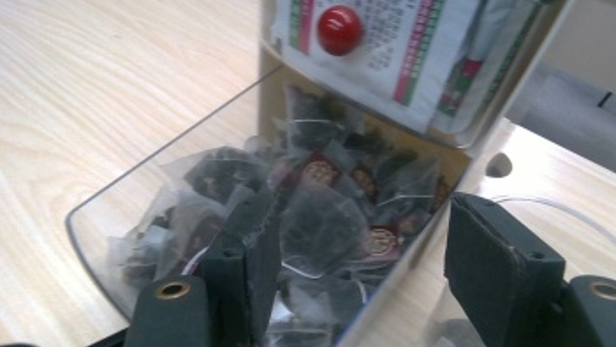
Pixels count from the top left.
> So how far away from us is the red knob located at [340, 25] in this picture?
5.3 in
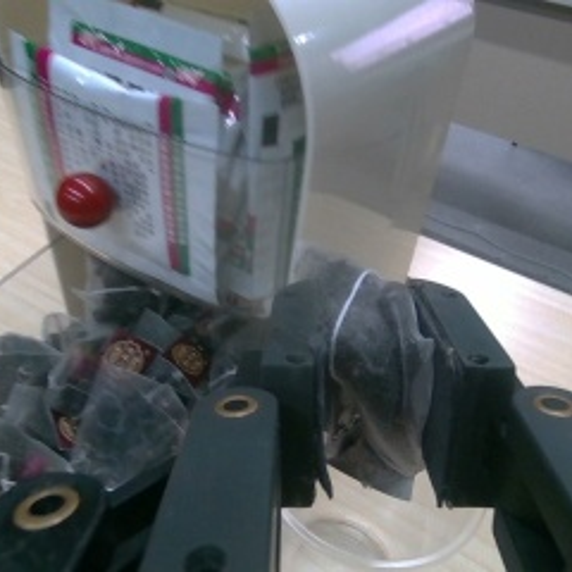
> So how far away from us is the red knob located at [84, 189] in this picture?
6.1 in
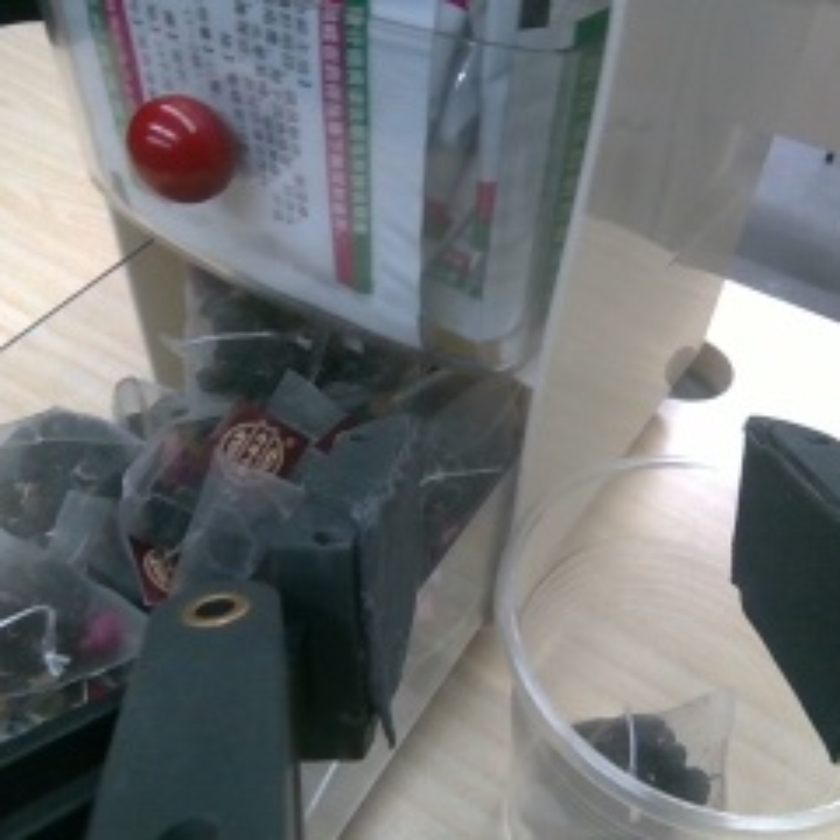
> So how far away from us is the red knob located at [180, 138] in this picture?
4.8 in
